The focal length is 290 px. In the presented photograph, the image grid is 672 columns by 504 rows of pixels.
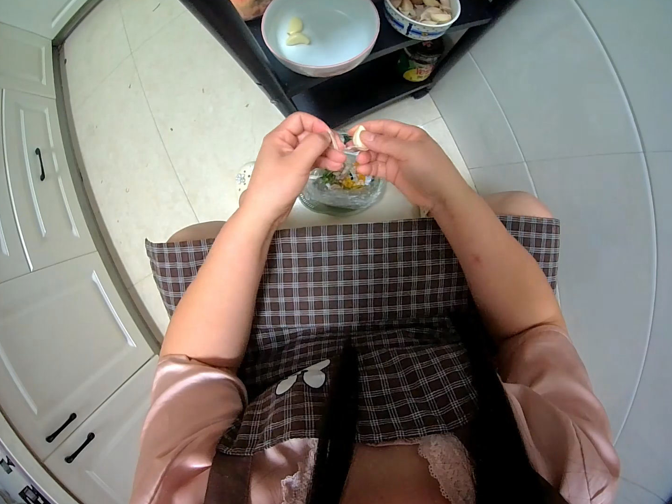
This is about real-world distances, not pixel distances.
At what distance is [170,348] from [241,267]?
5.49 inches

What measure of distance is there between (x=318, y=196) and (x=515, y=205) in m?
0.467

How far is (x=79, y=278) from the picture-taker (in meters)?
0.724

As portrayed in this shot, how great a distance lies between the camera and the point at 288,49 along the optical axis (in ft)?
0.950

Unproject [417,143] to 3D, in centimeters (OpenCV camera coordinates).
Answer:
(8.3, -10.7, 26.8)

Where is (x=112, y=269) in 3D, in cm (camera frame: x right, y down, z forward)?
(-82.7, 7.8, 83.6)

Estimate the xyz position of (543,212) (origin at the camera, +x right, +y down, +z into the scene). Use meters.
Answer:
(0.291, -0.049, 0.322)

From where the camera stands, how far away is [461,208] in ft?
0.895

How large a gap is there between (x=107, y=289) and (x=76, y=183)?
20.22 inches

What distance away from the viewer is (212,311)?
0.278 m

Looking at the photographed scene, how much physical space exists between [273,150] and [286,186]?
0.041m

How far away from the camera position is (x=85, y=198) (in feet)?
2.659

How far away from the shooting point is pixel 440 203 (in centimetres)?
28.5

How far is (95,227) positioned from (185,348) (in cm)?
93.9

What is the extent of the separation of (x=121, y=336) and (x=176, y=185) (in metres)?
0.534

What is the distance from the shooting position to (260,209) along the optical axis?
26.4cm

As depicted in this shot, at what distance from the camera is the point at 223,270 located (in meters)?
0.275

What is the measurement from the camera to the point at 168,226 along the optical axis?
0.819 metres
